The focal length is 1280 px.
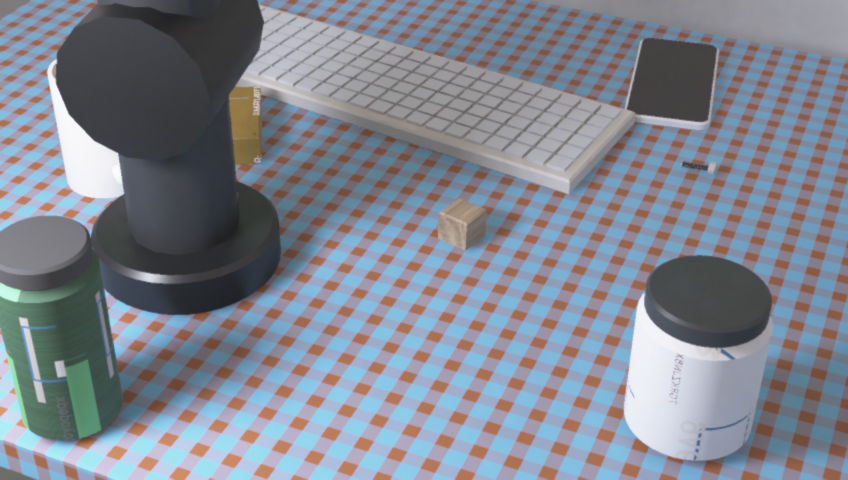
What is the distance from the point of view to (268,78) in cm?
114.5

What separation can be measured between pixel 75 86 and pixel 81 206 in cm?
21.3

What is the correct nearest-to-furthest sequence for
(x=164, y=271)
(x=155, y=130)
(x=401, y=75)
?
1. (x=155, y=130)
2. (x=164, y=271)
3. (x=401, y=75)

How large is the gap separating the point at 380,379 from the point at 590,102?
38.1 cm

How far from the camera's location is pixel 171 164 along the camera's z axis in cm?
85.2

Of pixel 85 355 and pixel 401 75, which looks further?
pixel 401 75

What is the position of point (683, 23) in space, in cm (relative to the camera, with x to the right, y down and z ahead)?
(27.6, -23.0, 136.4)

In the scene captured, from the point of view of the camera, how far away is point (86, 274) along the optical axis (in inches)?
29.17

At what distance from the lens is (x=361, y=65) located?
3.811 ft

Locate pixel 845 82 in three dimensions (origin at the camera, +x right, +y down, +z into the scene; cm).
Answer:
(38.7, -14.5, 117.8)

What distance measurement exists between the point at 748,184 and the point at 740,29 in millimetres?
358

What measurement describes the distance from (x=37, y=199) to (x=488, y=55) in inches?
17.43

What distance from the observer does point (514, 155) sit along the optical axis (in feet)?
3.419

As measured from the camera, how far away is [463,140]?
1.063 m

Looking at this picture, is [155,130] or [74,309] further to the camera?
[155,130]

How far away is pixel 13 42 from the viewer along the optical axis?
1.230m

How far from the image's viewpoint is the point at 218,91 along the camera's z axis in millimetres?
810
